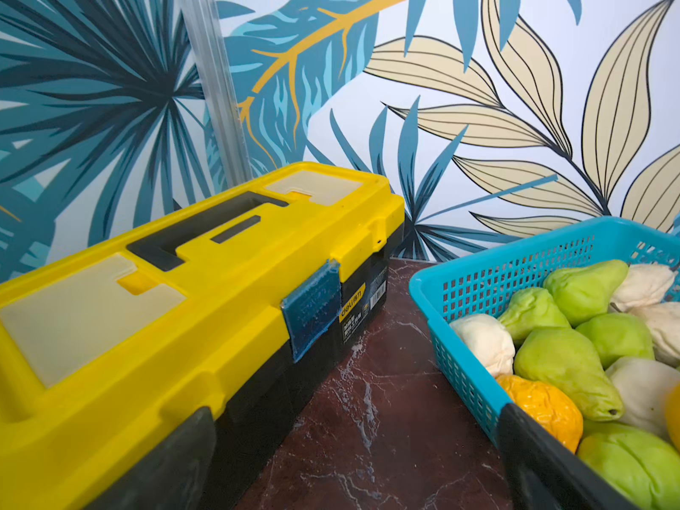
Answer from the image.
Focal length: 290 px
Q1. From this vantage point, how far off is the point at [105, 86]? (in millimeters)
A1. 317 millimeters

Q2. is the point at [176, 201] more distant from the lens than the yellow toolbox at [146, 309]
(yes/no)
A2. yes

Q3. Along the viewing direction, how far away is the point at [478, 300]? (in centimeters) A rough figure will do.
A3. 34 centimeters

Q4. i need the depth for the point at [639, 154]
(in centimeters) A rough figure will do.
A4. 37 centimeters

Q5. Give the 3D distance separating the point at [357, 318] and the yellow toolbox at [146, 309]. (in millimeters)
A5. 221 millimeters

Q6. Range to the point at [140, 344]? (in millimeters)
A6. 153 millimeters

